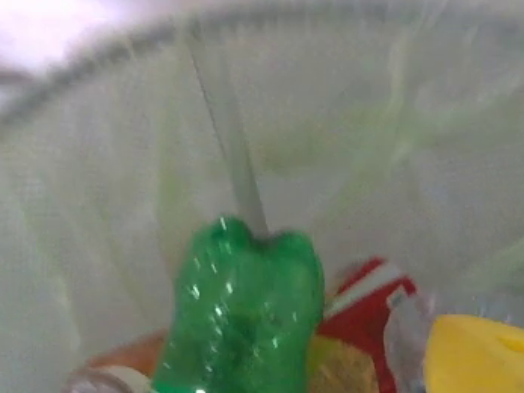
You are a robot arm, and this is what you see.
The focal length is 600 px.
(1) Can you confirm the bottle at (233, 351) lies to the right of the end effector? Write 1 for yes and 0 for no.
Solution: 1
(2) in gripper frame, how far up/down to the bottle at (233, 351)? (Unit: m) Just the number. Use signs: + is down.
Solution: 0.099
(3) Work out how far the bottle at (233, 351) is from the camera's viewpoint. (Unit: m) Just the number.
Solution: 0.218
